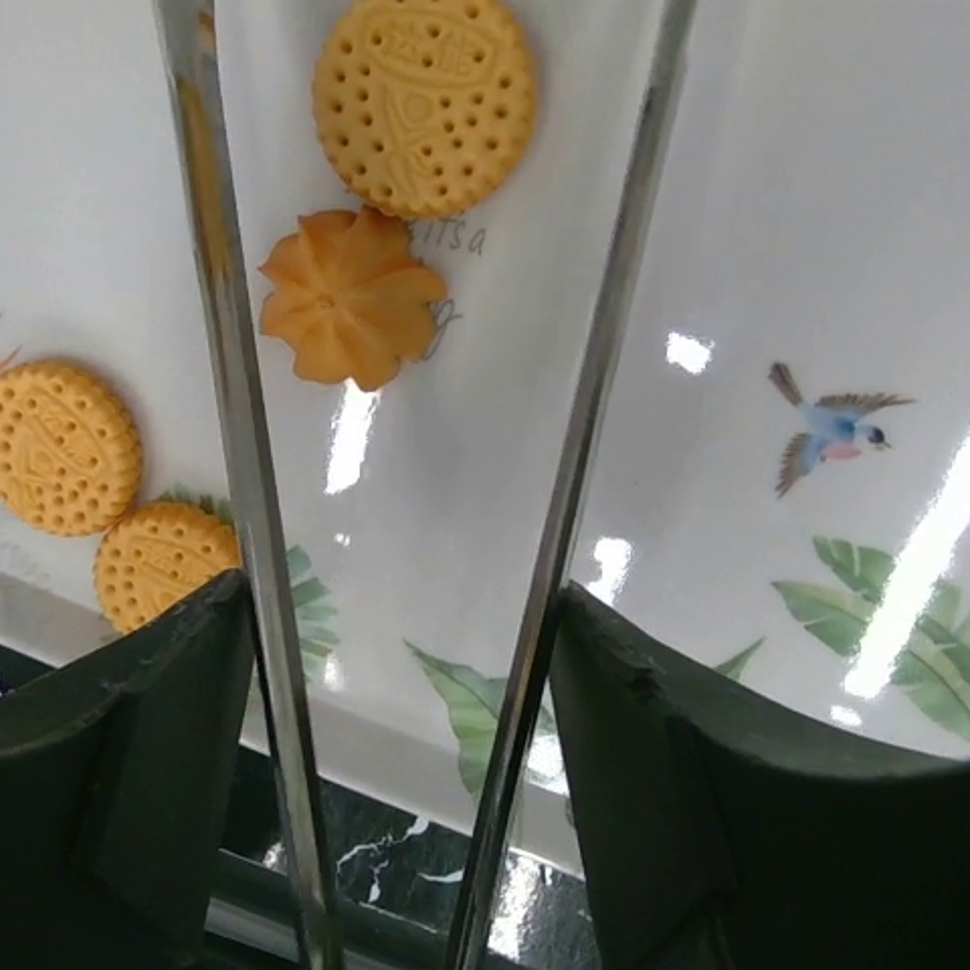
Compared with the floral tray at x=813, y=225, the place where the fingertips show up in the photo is lower.
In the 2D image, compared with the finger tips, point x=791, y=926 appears lower.
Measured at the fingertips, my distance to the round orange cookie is 0.101 m.
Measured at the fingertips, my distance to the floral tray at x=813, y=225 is 0.117 m.
